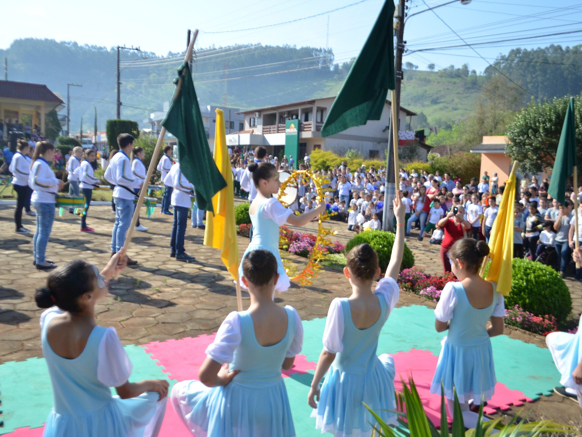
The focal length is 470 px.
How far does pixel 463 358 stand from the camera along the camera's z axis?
3.65m

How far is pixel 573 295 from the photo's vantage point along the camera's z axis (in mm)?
8863

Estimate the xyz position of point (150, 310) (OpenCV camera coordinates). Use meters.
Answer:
(-1.85, 1.21, 6.26)

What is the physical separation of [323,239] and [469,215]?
785 cm

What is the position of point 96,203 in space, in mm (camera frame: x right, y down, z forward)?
(-6965, -550, 17032)

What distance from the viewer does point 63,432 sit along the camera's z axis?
2418mm

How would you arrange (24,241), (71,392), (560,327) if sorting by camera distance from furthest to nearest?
(24,241)
(560,327)
(71,392)

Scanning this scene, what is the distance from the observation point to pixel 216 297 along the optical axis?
700cm

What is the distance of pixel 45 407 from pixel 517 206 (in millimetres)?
10874

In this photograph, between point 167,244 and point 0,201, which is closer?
point 167,244

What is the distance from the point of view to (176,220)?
29.9ft

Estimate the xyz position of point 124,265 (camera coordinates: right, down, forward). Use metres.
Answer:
(-1.15, 0.32, 3.27)

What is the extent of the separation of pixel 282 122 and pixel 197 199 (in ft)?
142

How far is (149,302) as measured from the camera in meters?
6.59

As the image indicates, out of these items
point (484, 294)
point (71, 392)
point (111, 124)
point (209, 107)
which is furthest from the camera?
point (209, 107)

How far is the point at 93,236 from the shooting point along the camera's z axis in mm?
11008

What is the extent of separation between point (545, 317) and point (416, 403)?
4884 mm

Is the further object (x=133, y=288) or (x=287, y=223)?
(x=133, y=288)

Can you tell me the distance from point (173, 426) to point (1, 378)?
1.77 m

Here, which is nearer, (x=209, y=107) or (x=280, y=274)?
(x=280, y=274)

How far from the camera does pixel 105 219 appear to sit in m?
13.8

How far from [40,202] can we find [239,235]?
5.68m

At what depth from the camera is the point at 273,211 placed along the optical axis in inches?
181
